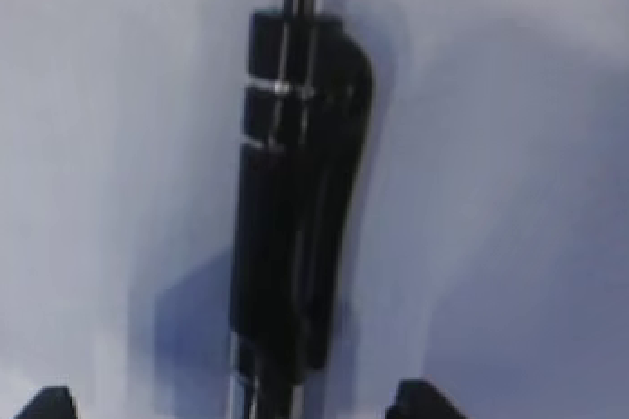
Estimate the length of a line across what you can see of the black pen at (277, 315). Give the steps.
Physical size ≈ 1.4 cm
Opposite edges: (229, 311), (330, 320)
Size in the image = √((330 - 229)² + (320 - 311)²) = 101 px
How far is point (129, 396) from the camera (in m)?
0.137
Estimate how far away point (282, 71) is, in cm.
10.6
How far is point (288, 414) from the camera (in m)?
0.123
